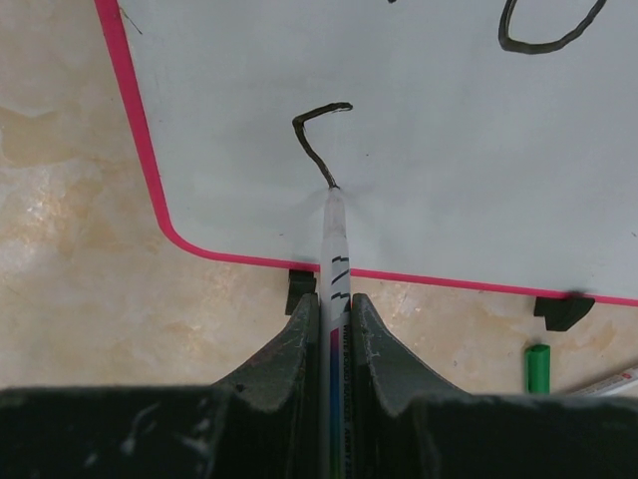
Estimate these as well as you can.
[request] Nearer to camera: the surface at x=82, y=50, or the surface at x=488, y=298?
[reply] The surface at x=82, y=50 is nearer.
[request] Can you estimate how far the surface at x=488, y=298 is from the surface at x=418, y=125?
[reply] Around 148 millimetres, point to point.
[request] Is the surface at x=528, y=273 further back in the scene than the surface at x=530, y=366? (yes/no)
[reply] No.
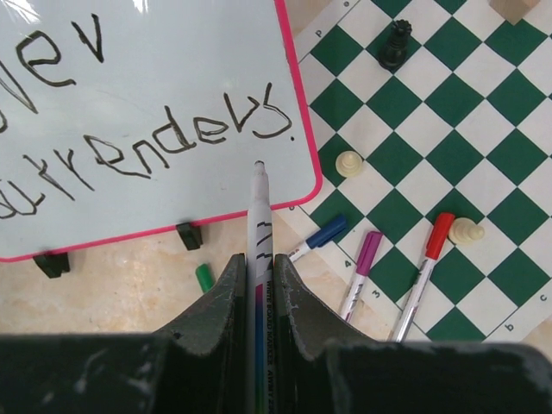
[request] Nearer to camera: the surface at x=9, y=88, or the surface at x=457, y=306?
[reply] The surface at x=9, y=88 is nearer.
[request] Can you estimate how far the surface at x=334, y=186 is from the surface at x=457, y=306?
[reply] Around 152 millimetres, point to point.
